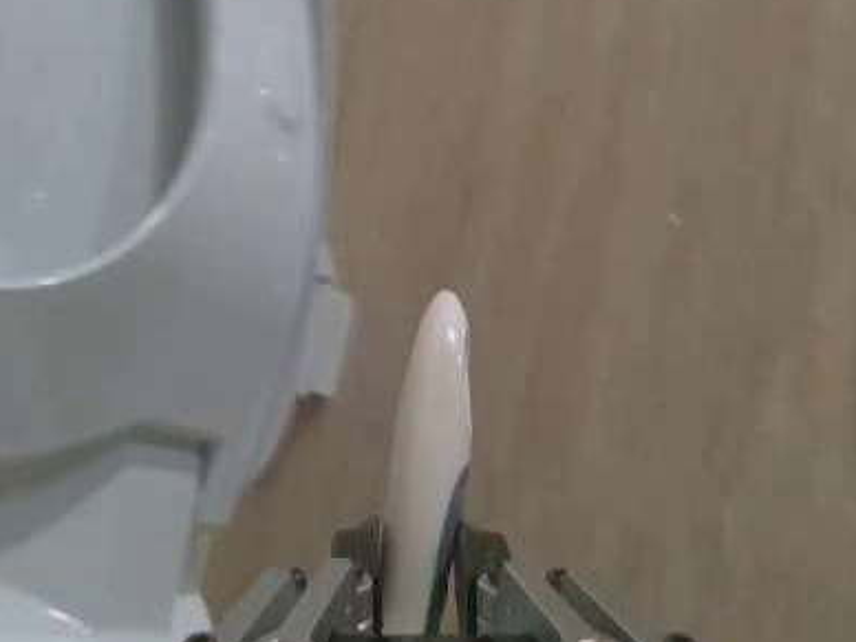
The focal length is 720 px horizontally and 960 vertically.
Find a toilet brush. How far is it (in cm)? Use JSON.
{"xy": [422, 455], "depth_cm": 19.7}
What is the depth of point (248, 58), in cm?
40.4
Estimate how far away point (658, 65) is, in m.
0.647
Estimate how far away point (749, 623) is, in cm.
52.9
